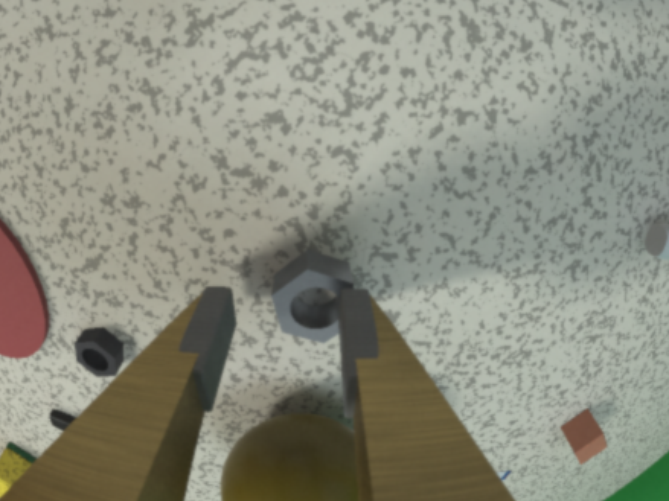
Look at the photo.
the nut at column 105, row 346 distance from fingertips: 8.0 centimetres.
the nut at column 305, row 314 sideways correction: Right by 0.6 centimetres.
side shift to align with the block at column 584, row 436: Right by 16.5 centimetres.
